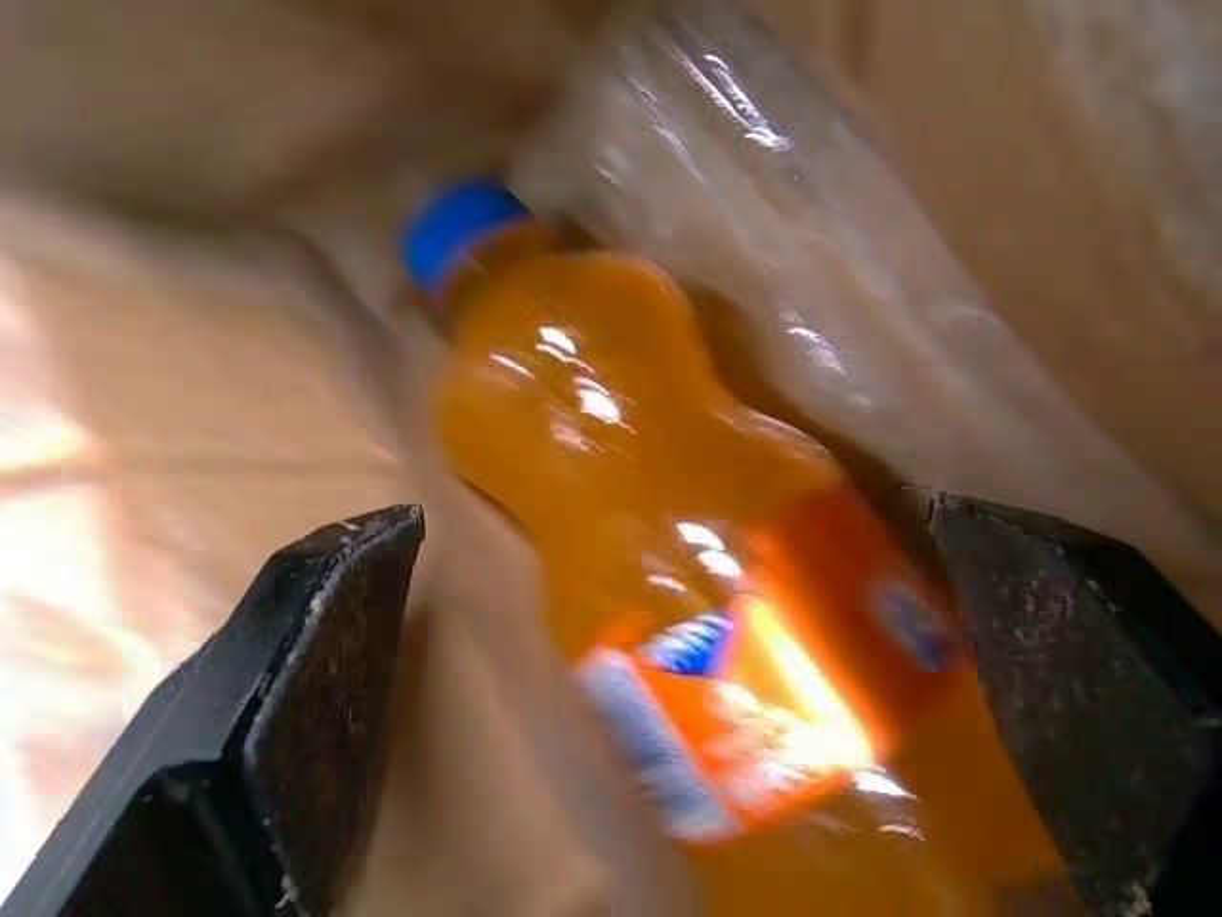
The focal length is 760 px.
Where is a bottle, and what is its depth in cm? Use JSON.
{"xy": [766, 658], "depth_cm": 10.2}
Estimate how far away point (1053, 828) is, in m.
0.078
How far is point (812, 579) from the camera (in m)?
0.103
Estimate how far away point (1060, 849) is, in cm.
7.8
